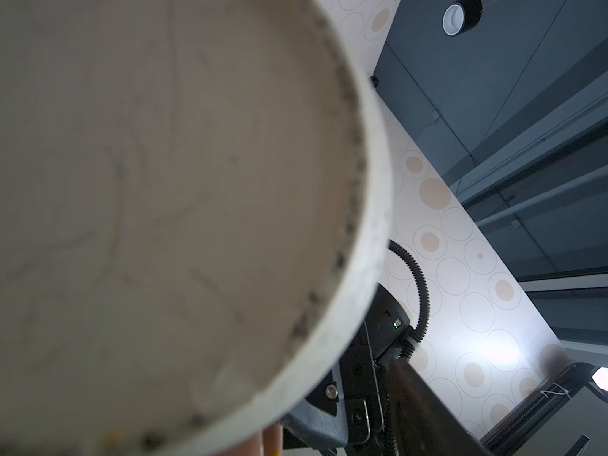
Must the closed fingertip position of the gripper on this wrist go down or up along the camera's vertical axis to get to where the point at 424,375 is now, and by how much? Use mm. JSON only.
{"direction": "down", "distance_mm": 315}

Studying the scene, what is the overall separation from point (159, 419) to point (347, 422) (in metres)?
0.124

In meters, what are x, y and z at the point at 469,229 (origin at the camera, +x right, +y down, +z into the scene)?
(0.523, 0.004, 0.801)

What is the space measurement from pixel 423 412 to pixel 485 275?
0.873 m

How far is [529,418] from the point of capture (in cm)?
64.4

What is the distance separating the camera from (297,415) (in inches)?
4.03

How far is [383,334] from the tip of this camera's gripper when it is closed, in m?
0.166

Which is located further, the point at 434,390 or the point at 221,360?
the point at 434,390

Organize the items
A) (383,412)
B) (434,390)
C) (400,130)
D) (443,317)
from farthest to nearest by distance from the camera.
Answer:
1. (400,130)
2. (443,317)
3. (434,390)
4. (383,412)

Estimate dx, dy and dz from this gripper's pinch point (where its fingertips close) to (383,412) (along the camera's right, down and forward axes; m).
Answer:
(0.051, 0.060, 0.070)

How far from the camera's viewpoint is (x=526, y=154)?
2.092 metres

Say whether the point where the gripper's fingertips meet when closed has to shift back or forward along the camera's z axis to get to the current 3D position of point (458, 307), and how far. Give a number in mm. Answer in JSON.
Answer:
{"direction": "forward", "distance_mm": 633}

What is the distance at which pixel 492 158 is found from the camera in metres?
2.339

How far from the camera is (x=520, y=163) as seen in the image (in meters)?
2.169

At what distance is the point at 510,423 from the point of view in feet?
2.125

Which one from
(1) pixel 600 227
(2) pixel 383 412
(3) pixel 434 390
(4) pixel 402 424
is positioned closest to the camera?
(4) pixel 402 424

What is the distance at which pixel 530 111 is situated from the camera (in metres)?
2.210

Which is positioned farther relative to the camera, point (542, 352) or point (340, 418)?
point (542, 352)

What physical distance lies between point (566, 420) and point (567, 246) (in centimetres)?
257.7

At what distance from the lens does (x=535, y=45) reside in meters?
1.950

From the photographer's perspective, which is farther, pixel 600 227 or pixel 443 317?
pixel 600 227

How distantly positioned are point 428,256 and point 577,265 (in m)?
2.762

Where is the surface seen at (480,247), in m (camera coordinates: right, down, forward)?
(0.549, 0.057, 0.787)

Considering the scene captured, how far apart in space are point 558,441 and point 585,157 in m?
2.451

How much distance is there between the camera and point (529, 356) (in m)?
0.710

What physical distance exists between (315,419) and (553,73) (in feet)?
9.665

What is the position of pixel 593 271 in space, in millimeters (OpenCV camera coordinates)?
(1836, 255, 1589)
